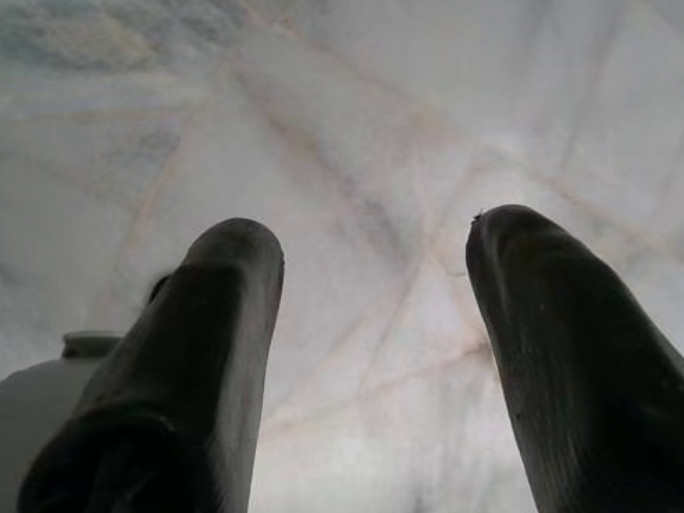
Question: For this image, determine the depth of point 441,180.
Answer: Looks like 65 centimeters.

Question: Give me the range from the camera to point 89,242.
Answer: Its depth is about 59 centimeters.

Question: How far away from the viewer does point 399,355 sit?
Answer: 65 centimeters or so.

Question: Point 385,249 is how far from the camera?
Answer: 64 centimeters from the camera.

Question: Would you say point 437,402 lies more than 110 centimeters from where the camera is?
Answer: No

